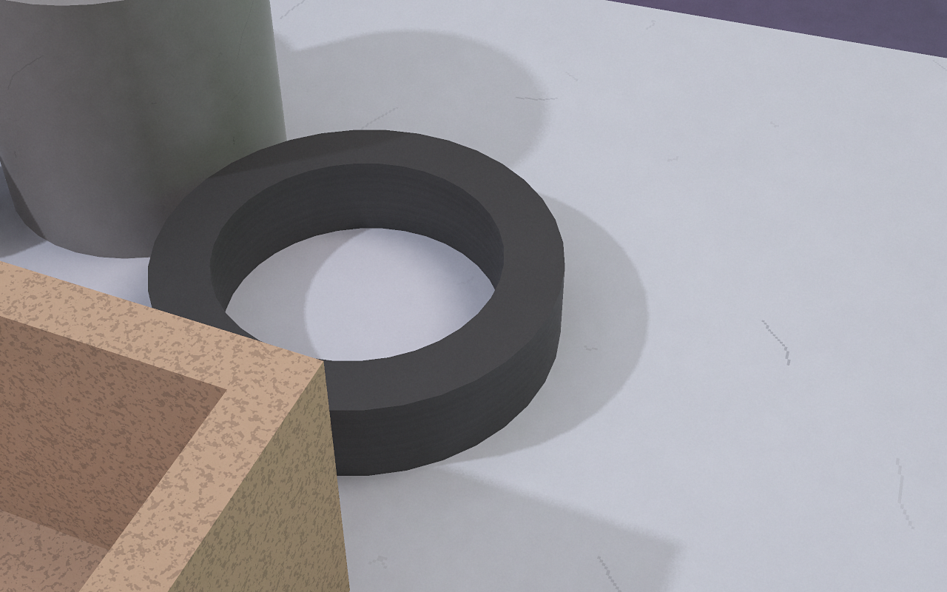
From where this photo was taken, how far away is the surface at (x=699, y=163)?
About 405 millimeters
Can you estimate how far the surface at (x=151, y=323) is from the surface at (x=699, y=163)?
About 209 millimeters
What distance separates the surface at (x=484, y=126) from the surface at (x=190, y=228)?
About 113 millimeters
From the camera, how far is the surface at (x=484, y=126)?
About 418 millimeters
Depth to the surface at (x=247, y=556), please.
About 232 millimeters
